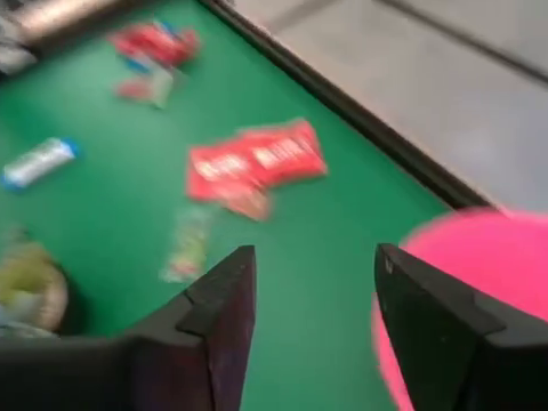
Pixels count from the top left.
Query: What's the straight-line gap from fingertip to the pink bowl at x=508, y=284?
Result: 7.5 in.
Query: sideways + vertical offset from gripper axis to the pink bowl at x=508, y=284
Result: Right by 5.4 in; down by 3.0 in.
